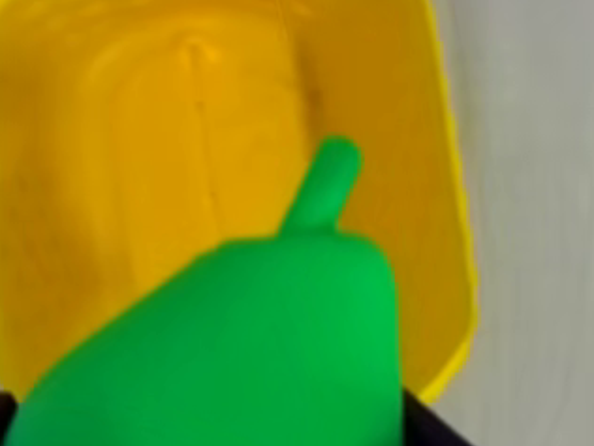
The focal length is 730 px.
estimated depth of the yellow basket seen at x=440, y=147: 29.0 cm.
more remote of the green pear seen at x=211, y=420 and point x=420, y=66: Point x=420, y=66.
far object point x=4, y=326 vs point x=296, y=25: Point x=296, y=25.
spatial distance the yellow basket seen at x=440, y=147 to the green pear seen at x=211, y=420: 21.0 cm.
distant one of point x=175, y=87, point x=31, y=61: Point x=175, y=87.
camera depth of point x=562, y=21: 42.0 cm.
estimated depth of point x=260, y=29: 38.0 cm.
est. distance point x=4, y=326 to point x=31, y=61: 12.6 cm.
